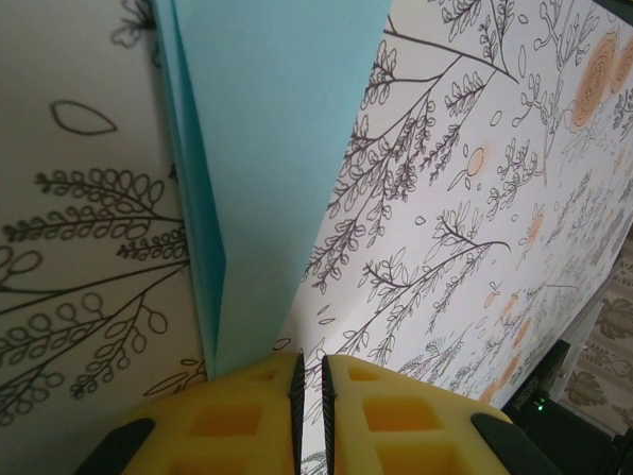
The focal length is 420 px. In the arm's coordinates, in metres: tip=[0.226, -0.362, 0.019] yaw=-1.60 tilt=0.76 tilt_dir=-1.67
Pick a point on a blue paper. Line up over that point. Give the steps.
Blue paper: at (277, 39)
Where the gripper would land: (298, 361)
Error right in the image ~ -0.004 m
Error up in the image ~ 0.070 m
Image right, in the arm's axes = (cos(yaw), sin(yaw)) = (cos(-1.60), sin(-1.60)) = (-0.029, -1.000)
Image up, in the arm's axes = (-sin(yaw), cos(yaw)) = (1.000, -0.029)
Move = error right * image right + error up * image up = -0.004 * (-0.029, -1.000) + 0.070 * (1.000, -0.029) = (0.070, 0.002) m
Target = tip + move = (0.226, -0.362) + (0.070, 0.002) = (0.296, -0.360) m
Length of the move = sqrt(0.070**2 + 0.002**2) = 0.070 m
Lined up already (within 0.02 m)? 0.070 >= 0.02, so no
